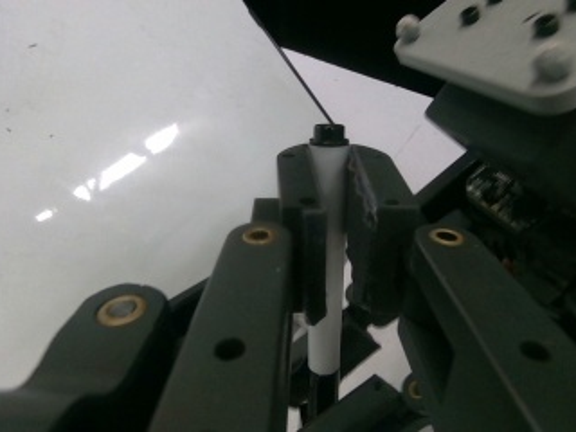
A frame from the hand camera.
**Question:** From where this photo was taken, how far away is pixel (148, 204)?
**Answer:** It's roughly 19.1 cm from the lens.

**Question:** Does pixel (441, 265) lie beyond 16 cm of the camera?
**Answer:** nope

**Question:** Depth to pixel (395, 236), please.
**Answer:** About 8.5 cm.

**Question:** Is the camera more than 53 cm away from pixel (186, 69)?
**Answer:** nope

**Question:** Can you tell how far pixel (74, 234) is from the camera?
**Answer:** 17.1 cm or so.

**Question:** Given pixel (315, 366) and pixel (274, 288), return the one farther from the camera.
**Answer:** Pixel (315, 366) is further.

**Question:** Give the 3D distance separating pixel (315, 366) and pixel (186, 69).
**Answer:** Roughly 17.3 cm.

